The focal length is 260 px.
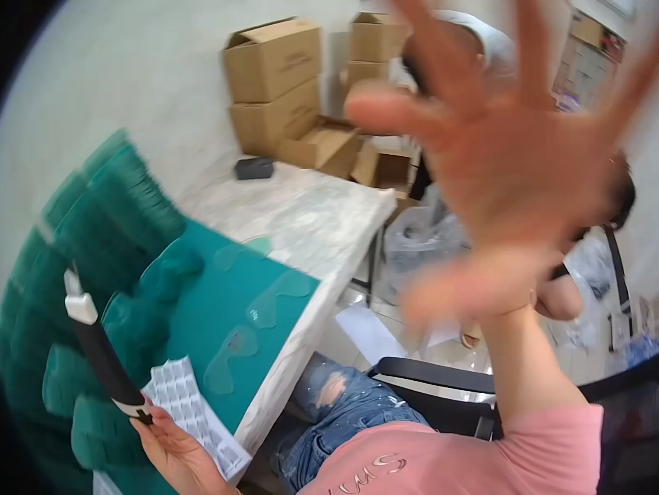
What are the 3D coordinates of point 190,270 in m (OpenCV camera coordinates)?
(-0.347, 0.055, 0.560)

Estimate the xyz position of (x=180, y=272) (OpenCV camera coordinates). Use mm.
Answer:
(-370, 60, 549)

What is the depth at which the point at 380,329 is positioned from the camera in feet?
4.13

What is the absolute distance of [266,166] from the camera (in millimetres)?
764

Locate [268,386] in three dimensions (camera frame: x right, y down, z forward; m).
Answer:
(-0.121, 0.253, 0.411)

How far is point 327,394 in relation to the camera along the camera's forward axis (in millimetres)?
486

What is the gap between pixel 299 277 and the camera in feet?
1.89

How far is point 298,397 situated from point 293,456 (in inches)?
6.18

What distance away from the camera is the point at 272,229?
2.100 ft

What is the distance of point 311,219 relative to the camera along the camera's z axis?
2.117 feet

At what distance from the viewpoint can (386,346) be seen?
116.1 cm

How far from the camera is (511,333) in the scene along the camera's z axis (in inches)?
7.82

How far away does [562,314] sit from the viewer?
732 millimetres
